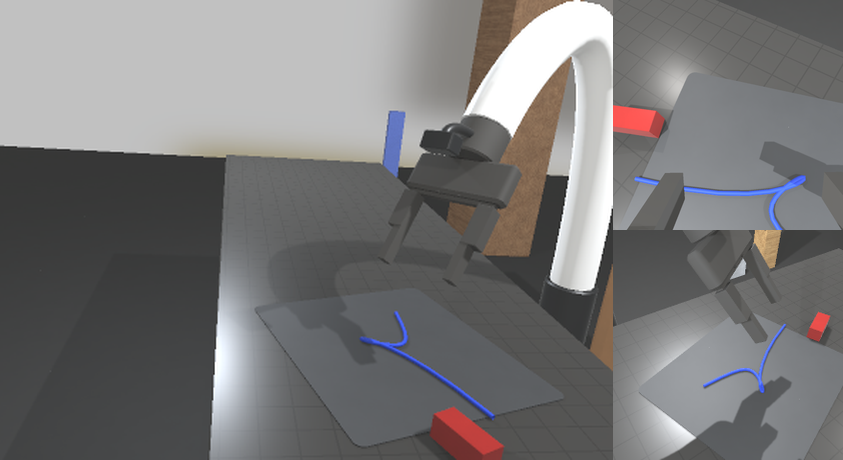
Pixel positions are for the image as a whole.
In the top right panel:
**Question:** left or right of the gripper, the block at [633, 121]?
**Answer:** Pretty sure it's left.

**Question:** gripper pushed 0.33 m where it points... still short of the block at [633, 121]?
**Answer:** No

